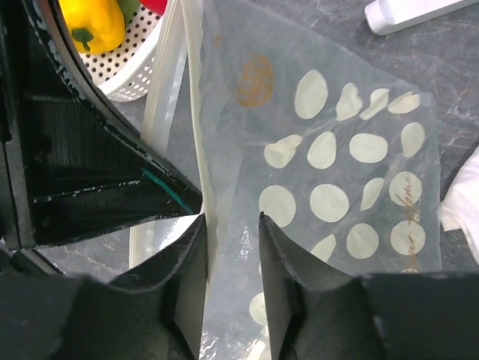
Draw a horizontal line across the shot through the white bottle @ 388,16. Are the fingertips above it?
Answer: no
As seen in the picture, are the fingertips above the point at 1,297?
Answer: yes
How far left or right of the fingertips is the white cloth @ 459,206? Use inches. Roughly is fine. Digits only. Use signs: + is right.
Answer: +8
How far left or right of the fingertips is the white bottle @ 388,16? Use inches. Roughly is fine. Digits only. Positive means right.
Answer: +6
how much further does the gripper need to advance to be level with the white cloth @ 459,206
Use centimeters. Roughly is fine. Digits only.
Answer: 8
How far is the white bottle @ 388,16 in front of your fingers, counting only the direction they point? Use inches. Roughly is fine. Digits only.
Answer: 9
